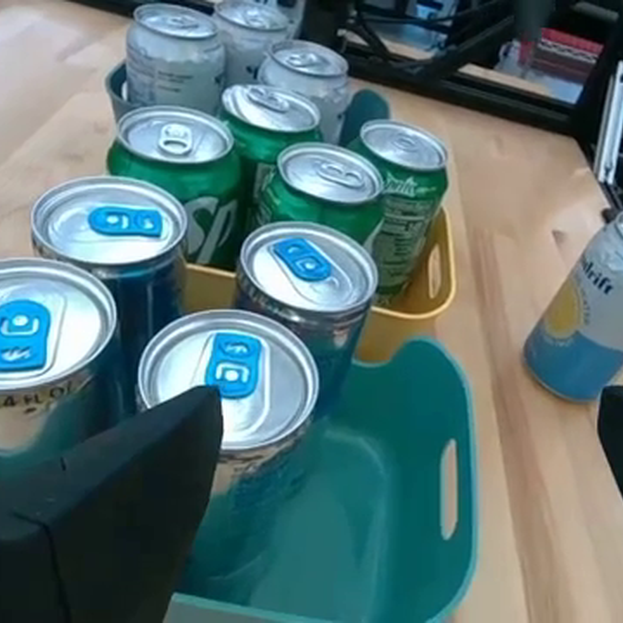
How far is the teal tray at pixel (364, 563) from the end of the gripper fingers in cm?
19.9 cm
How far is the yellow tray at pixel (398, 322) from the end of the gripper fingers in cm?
19.0 cm
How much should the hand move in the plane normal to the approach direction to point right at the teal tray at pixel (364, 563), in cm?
left by 1.2 cm, then down by 15.5 cm
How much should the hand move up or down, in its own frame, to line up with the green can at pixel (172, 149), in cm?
up by 3.9 cm
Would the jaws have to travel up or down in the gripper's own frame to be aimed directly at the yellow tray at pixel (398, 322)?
down
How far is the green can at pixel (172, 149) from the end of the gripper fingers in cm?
22.1 cm
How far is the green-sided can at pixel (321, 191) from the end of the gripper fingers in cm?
19.0 cm
